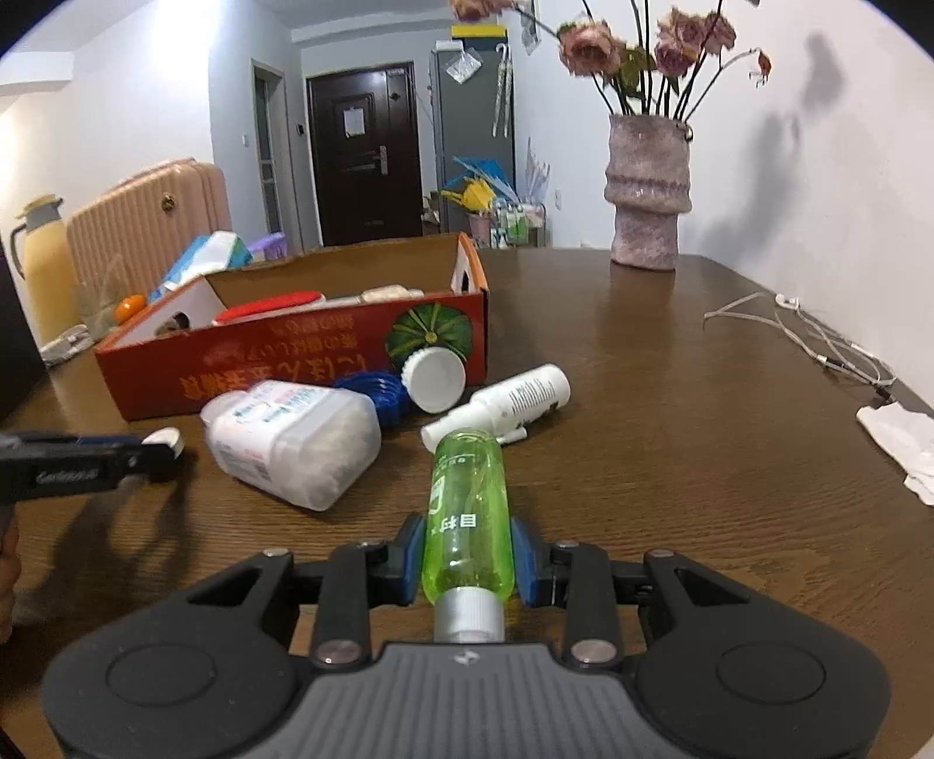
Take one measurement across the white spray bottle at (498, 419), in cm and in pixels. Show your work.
Physical span ≈ 3.5 cm
Endpoints: (486, 387), (508, 443)
Apparent span = √((508 − 486)² + (443 − 387)²) = 60 px
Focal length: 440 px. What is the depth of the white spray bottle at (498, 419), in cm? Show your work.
Depth = focal length × physical span ÷ apparent span = 440 × 3.5 ÷ 60 = 25.7 cm
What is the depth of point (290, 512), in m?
0.215
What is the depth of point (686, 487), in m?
0.216
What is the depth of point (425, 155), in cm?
406.4
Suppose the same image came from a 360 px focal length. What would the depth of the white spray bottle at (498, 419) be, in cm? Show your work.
Depth = focal length × physical span ÷ apparent span = 360 × 3.5 ÷ 60 = 21.0 cm
